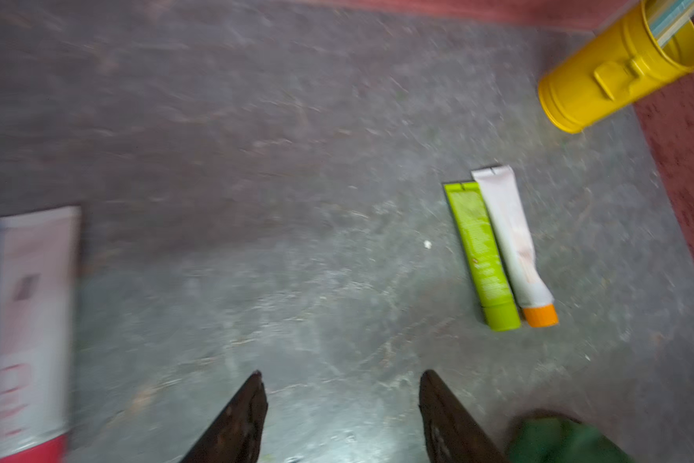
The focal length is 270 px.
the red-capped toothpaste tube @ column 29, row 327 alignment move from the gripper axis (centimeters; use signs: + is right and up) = -19.8, -3.6
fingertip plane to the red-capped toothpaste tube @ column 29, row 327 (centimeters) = 6.2
